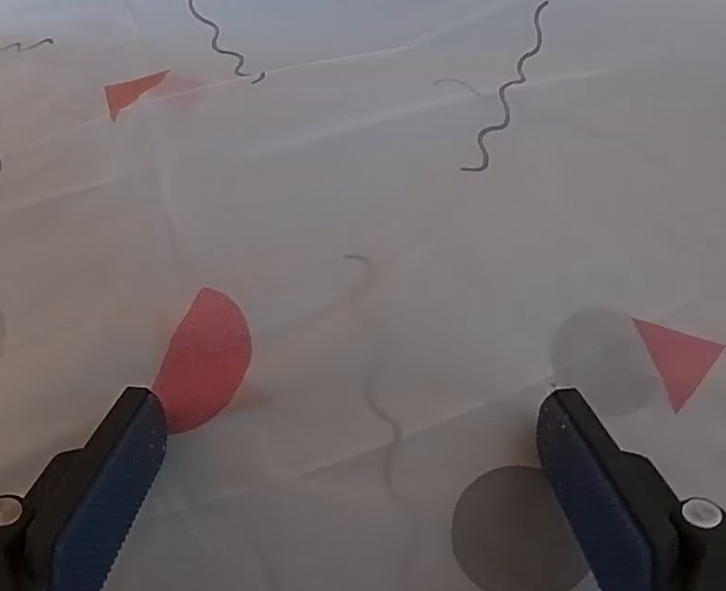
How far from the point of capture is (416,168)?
16.4cm

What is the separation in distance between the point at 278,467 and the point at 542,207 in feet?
0.331

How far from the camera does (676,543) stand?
0.069 metres

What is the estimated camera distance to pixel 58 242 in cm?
14.5

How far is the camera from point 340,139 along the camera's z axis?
17.0cm

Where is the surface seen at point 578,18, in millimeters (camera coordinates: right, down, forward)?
(83, -103, 187)

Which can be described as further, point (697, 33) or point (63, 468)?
point (697, 33)

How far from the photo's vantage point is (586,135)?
173 mm

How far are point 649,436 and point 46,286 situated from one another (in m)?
0.155

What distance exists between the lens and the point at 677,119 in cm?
18.0

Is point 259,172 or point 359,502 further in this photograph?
point 259,172

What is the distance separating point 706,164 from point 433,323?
12.0 cm

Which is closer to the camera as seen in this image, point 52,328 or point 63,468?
point 63,468

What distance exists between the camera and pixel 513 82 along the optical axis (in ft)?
0.606

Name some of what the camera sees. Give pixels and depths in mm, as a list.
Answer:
- worktop (455, 183): 161 mm

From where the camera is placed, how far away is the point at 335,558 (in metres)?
0.102

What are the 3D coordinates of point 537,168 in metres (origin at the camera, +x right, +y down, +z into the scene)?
(0.053, -0.038, 0.165)

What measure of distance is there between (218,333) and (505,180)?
92mm
